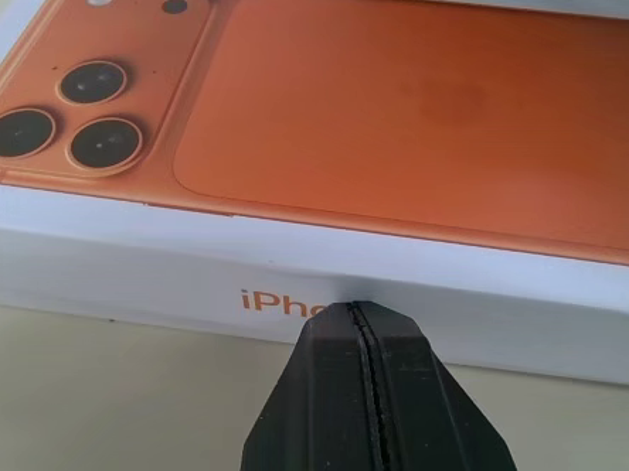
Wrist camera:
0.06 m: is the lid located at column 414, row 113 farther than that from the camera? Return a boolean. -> True
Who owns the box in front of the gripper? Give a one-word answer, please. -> Unknown
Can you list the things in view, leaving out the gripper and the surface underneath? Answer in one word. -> Box
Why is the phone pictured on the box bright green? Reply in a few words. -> It's orange, not green.
